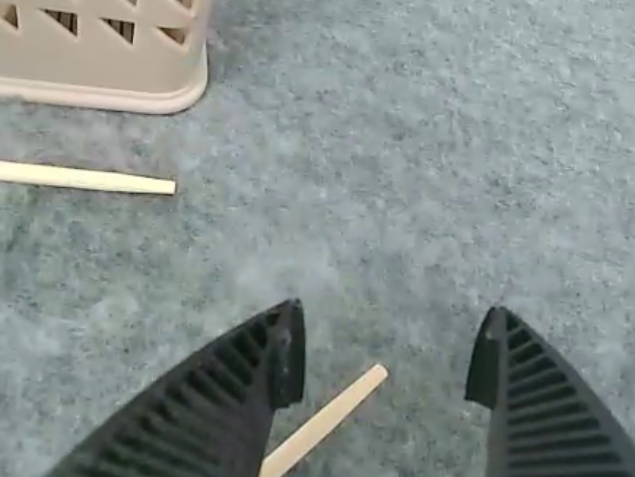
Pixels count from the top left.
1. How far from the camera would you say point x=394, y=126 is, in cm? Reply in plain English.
Along the camera's viewing axis, point x=394, y=126 is 22.6 cm out.
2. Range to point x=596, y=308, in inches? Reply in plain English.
In this image, the depth of point x=596, y=308 is roughly 8.3 in.
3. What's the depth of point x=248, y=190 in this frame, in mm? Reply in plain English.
Point x=248, y=190 lies at roughly 202 mm from the camera.
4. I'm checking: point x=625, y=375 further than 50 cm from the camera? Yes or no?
no
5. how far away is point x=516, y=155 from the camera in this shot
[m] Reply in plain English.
The camera sees point x=516, y=155 at a depth of 0.234 m.
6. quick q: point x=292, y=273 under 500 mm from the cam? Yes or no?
yes
